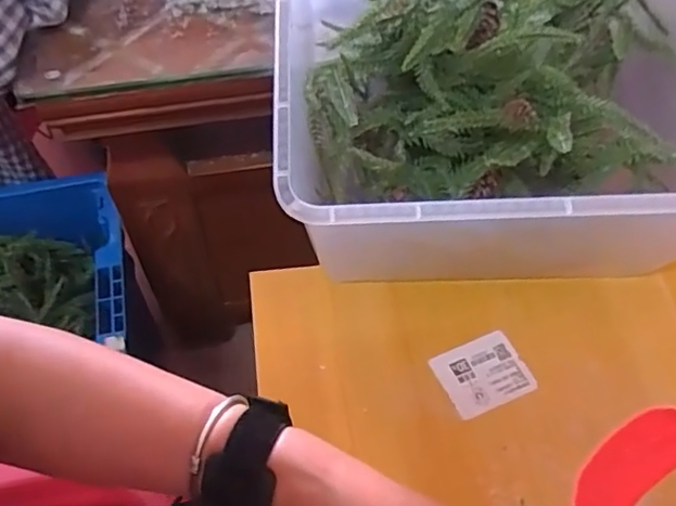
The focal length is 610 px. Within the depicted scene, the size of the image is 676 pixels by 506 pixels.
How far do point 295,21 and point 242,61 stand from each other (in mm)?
56

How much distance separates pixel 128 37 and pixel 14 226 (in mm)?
366

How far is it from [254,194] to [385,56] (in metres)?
0.303

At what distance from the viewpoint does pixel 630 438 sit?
0.657 ft

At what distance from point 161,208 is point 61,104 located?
0.183 metres

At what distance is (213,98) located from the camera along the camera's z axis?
0.568 metres

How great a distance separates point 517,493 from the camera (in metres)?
0.369

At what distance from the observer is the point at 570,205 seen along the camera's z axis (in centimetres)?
32.4

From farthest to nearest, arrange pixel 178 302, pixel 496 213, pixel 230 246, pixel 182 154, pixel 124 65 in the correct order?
pixel 178 302 → pixel 230 246 → pixel 182 154 → pixel 124 65 → pixel 496 213

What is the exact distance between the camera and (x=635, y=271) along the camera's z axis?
454mm

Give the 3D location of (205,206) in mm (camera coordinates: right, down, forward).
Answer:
(-156, -52, 706)

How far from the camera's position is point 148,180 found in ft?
2.176

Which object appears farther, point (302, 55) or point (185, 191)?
point (185, 191)

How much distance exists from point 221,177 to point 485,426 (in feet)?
1.365

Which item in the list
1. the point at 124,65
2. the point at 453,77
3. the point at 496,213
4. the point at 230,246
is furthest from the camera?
the point at 230,246

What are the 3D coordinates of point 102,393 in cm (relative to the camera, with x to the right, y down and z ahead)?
(-11.5, 6.9, 28.0)

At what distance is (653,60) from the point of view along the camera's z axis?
0.516m

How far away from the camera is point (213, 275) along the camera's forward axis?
0.805m

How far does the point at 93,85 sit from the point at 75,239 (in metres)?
0.333

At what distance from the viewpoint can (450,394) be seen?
0.407 m

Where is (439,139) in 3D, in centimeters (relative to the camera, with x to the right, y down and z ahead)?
(6.6, -7.4, 42.9)

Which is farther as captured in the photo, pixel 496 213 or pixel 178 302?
pixel 178 302

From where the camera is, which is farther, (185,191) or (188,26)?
(185,191)
